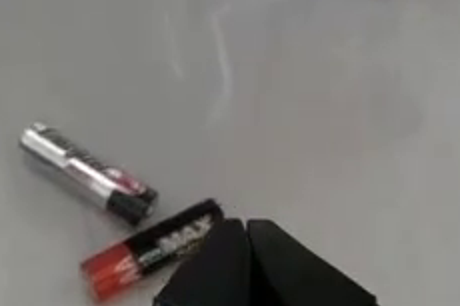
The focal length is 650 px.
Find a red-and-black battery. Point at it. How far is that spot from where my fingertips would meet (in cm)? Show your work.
Where the fingertips would meet: pixel (239, 249), depth ~ 10.9 cm
Red-and-black battery: pixel (155, 251), depth ~ 20.6 cm
Forward = object depth - fingertip depth = 20.6 - 10.9 = 9.7 cm
Right of the fingertips ~ -1.7 cm
Down from the fingertips ~ 1.7 cm
Distance = sqrt(forward**2 + right**2 + down**2) = sqrt(9.7**2 + (-1.7)**2 + 1.7**2) = 10.0 cm
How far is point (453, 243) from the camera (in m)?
0.231
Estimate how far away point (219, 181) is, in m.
0.232
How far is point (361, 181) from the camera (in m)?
0.239
